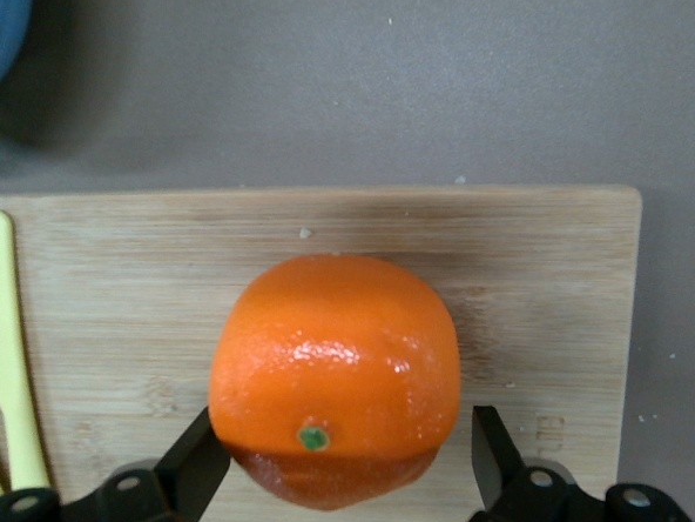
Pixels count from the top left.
<question>For lining up with the wooden cutting board at column 134, row 278, which lateral direction is correct for the gripper?</question>
<answer>Left</answer>
<question>The orange at column 335, row 383 doesn't move. Which direction in the frame, up or down, does the wooden cutting board at column 134, row 278 have to travel to reach it?</question>
<answer>Down</answer>
<question>If a person carried the wooden cutting board at column 134, row 278 to the orange at column 335, row 383, would they be moving it farther from the camera or closer to the camera?</question>
<answer>Closer</answer>
<question>In the picture, is the orange at column 335, row 383 further left or further right than the wooden cutting board at column 134, row 278?</question>
<answer>Right</answer>
